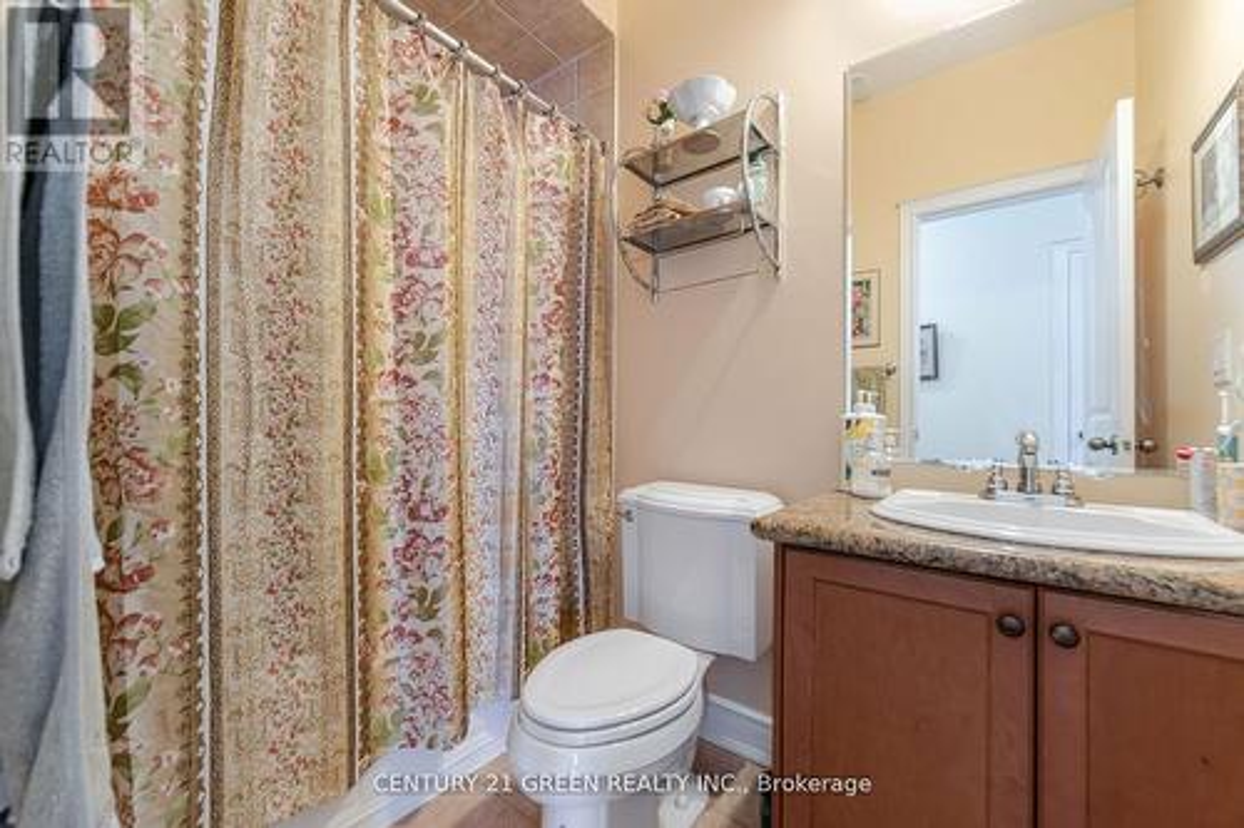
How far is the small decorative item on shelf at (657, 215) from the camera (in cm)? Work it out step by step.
Edge pixels: (625, 229), (699, 208)
True size ≈ 21.6 cm
Size in pixels = √((699 − 625)² + (229 − 208)²) = 77 px
Focal length ≈ 520 px
Distance = focal length × true size ÷ size in pixels = 520 × 21.6 ÷ 77 = 145.9 cm
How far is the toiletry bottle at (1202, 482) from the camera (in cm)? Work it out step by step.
Edge pixels: (1203, 447), (1202, 514)
True size ≈ 11.5 cm
Size in pixels = √((1203 − 1202)² + (514 − 447)²) = 67 px
Distance = focal length × true size ÷ size in pixels = 520 × 11.5 ÷ 67 = 89.3 cm
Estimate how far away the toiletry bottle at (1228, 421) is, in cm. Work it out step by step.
Edge pixels: (1227, 392), (1225, 460)
True size ≈ 11.4 cm
Size in pixels = √((1227 − 1225)² + (460 − 392)²) = 68 px
Distance = focal length × true size ÷ size in pixels = 520 × 11.4 ÷ 68 = 87.2 cm
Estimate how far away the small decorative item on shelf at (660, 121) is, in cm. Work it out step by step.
Edge pixels: (655, 97), (665, 140)
True size ≈ 12.8 cm
Size in pixels = √((665 − 655)² + (140 − 97)²) = 44 px
Distance = focal length × true size ÷ size in pixels = 520 × 12.8 ÷ 44 = 151.3 cm
